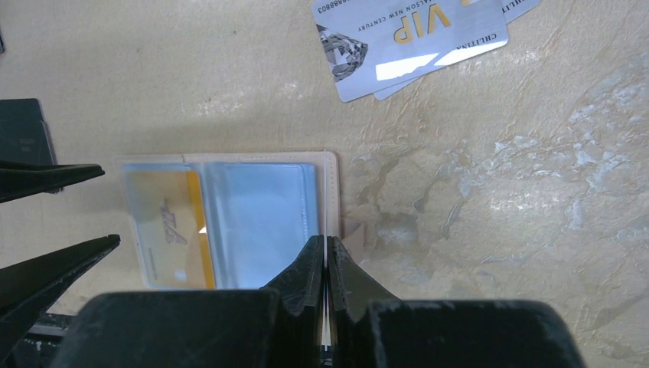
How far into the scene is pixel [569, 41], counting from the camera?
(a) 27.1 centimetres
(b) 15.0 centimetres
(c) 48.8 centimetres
b
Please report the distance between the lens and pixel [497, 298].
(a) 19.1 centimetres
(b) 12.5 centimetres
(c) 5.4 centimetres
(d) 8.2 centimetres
a
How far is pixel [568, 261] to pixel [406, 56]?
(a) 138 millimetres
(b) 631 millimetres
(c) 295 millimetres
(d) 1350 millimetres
a
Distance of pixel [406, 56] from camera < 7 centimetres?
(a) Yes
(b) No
b
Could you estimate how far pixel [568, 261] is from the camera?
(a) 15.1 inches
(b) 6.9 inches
b
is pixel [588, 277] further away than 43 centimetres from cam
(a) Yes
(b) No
b
